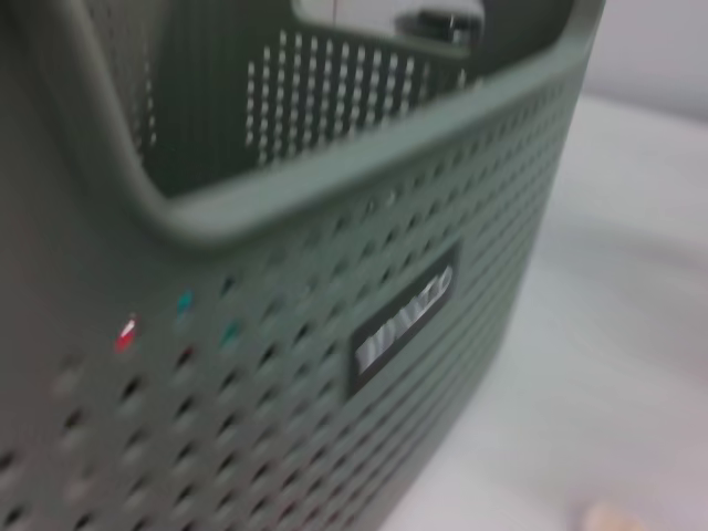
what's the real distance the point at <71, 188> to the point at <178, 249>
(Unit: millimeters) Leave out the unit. 20
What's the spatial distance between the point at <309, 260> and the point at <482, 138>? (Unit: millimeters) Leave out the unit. 77
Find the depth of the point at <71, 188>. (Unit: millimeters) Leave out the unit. 80
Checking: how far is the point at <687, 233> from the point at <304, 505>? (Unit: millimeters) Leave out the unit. 425
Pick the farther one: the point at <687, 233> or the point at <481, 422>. point at <687, 233>
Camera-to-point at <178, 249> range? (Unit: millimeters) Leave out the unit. 97
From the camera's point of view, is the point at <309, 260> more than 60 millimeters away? yes
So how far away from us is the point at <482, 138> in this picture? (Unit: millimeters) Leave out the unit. 184
